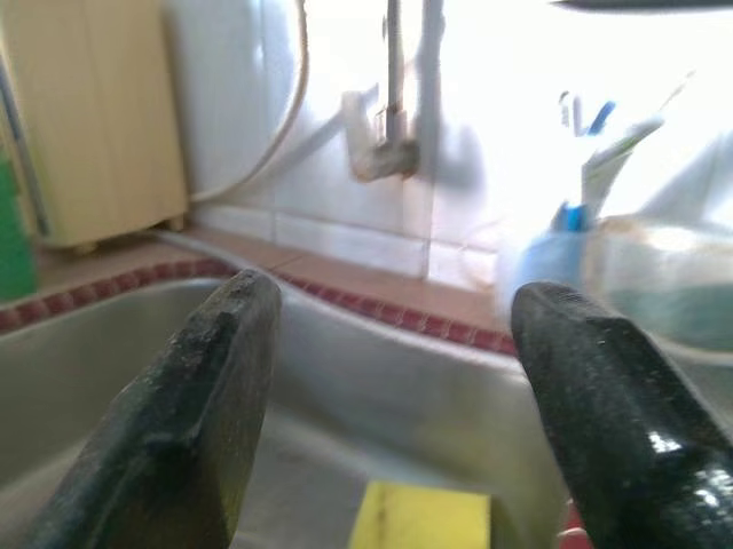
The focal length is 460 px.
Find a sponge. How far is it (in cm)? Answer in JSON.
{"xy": [418, 520], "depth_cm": 33.0}
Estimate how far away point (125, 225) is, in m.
0.478
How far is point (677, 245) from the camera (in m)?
0.219
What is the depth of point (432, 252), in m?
0.415
